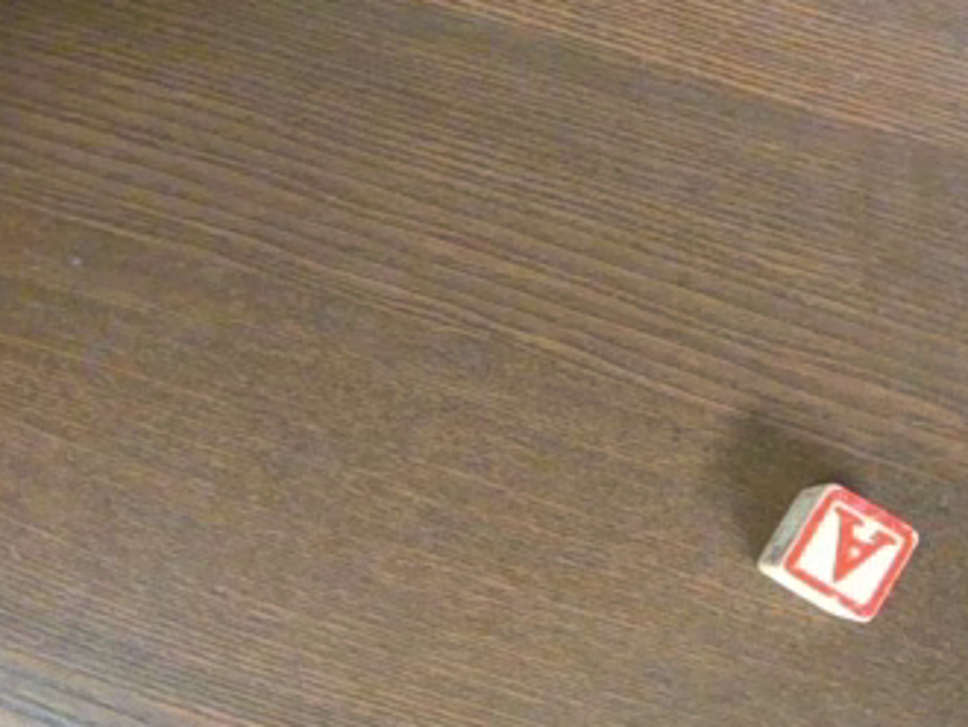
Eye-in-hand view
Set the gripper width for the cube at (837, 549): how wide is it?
0.035 meters.

